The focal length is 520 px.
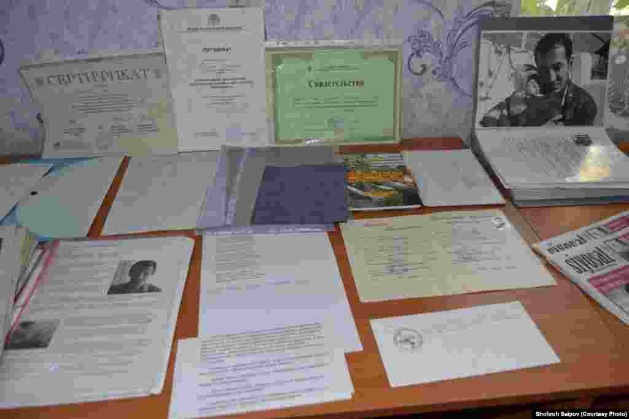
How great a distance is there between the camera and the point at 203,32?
1.06 meters

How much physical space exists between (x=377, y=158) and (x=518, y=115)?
0.33m

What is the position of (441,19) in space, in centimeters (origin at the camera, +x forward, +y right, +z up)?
(109, 27, 40)

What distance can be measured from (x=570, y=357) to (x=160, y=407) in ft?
1.73

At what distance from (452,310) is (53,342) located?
22.0 inches

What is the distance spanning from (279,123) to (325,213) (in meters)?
0.30

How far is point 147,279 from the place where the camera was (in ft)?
2.65

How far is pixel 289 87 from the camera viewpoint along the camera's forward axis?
1.11 m

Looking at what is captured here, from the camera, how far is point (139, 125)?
113cm

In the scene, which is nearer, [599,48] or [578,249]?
[578,249]

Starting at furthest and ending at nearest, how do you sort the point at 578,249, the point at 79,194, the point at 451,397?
the point at 79,194 → the point at 578,249 → the point at 451,397

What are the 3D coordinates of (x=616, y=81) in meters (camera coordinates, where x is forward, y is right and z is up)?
(1.13, 0.66, 0.28)

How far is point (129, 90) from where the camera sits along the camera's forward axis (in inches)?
43.4

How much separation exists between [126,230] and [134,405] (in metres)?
0.37

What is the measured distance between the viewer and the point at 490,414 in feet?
3.16

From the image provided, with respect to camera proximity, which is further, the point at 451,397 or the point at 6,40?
the point at 6,40

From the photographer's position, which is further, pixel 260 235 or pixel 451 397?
pixel 260 235

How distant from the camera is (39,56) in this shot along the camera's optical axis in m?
1.07

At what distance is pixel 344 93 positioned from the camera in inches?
44.4

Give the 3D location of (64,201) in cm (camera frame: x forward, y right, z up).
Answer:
(99, -48, 2)

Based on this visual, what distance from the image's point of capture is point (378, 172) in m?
1.05

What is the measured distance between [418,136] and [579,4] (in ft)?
1.41

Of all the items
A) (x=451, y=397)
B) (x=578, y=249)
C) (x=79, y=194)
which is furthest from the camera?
(x=79, y=194)
